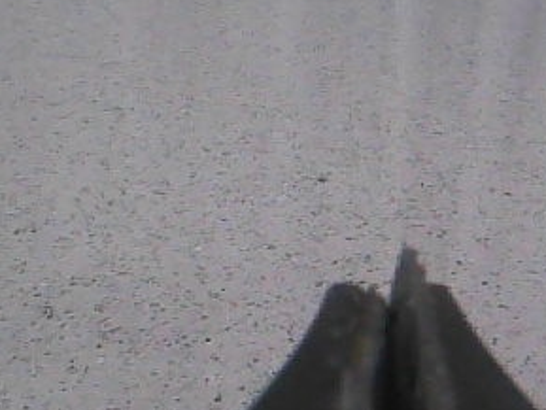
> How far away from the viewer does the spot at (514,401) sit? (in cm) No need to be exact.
About 9 cm
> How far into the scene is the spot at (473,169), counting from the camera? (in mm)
About 496 mm
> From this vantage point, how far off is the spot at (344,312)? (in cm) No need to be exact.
About 11 cm
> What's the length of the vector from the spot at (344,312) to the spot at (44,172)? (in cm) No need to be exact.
About 40 cm
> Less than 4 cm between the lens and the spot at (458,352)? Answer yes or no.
No
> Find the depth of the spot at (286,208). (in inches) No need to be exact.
About 18 in
